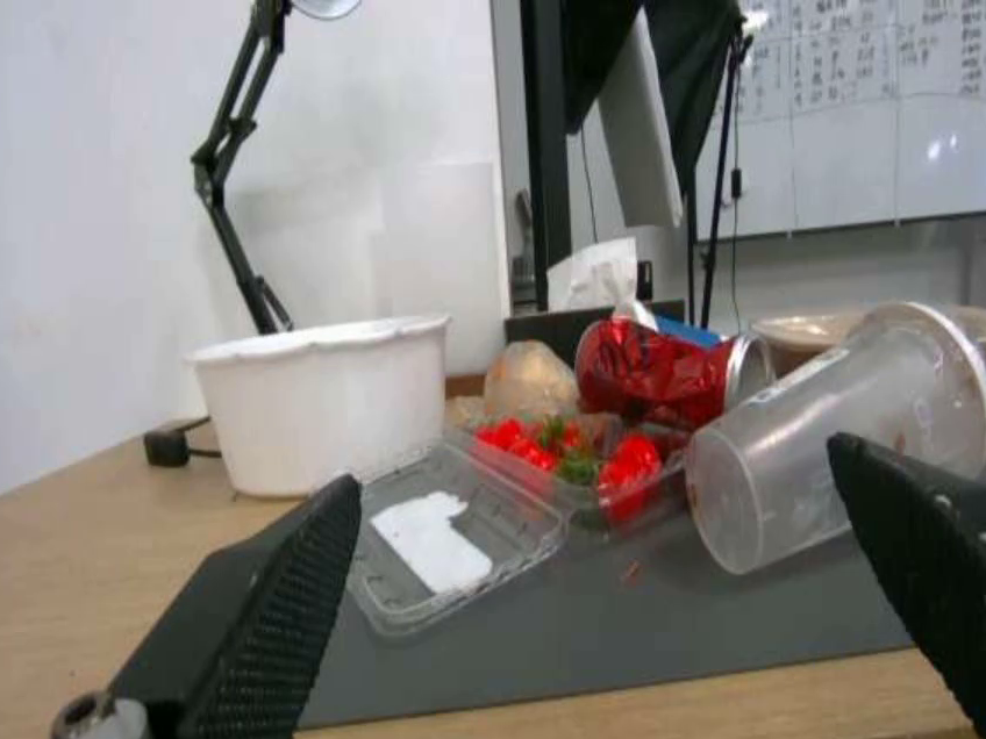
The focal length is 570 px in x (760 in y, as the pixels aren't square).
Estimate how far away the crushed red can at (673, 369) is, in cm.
39.5
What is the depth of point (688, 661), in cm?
22.2
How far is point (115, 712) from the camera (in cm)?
6.2
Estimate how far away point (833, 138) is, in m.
2.532
